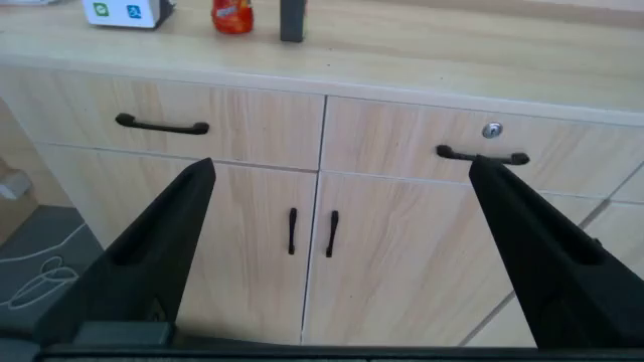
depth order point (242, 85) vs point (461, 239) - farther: Point (461, 239)
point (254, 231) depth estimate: 65.2 centimeters
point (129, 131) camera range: 47.0 centimeters
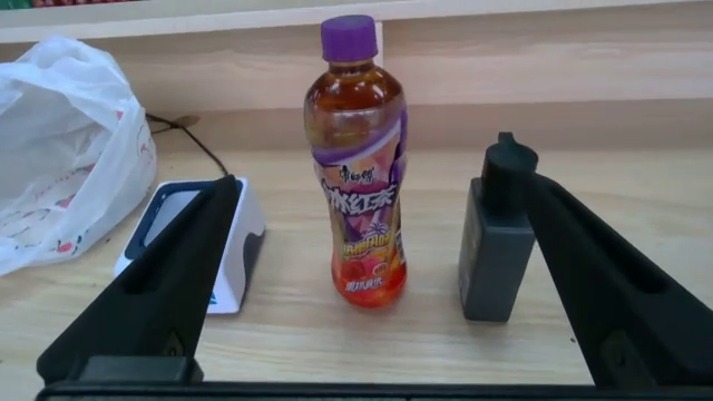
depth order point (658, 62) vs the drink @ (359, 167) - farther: Point (658, 62)
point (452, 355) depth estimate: 28.6 centimeters
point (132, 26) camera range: 47.2 centimeters
